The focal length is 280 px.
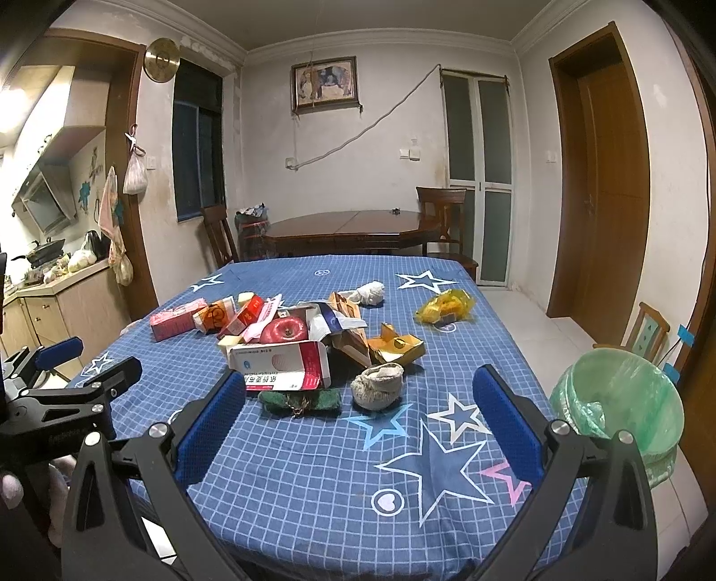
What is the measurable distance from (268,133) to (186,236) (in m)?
1.274

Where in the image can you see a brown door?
(618, 192)

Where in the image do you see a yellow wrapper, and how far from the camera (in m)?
(445,306), 0.457 m

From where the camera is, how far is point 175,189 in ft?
5.032

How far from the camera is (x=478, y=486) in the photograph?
0.185 meters

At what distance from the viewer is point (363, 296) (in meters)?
0.533

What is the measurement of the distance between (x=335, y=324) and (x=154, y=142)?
1806mm

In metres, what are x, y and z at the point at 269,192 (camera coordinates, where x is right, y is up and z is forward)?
(-0.872, 0.985, 2.383)

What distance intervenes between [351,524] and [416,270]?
0.636 metres

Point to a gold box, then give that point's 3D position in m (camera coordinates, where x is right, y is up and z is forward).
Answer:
(396, 349), at (0.045, -0.067, 0.343)

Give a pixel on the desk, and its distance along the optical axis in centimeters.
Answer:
[313, 469], 22.0 centimeters

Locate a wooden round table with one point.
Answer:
(354, 228)

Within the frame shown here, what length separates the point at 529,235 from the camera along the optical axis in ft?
7.111

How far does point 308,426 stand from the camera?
0.274 metres

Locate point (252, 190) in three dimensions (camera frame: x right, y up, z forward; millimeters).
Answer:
(-1065, 1038, 2393)

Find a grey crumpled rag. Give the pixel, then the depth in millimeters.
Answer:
(378, 387), 281 millimeters

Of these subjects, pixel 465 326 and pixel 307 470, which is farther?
pixel 465 326

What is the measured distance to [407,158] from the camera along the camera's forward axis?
2.127 meters

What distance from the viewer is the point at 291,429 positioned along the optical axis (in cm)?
26.9

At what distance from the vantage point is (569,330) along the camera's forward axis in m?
1.626

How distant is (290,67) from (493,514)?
9.848 feet

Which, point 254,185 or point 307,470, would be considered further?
point 254,185

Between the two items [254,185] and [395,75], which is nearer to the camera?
[395,75]
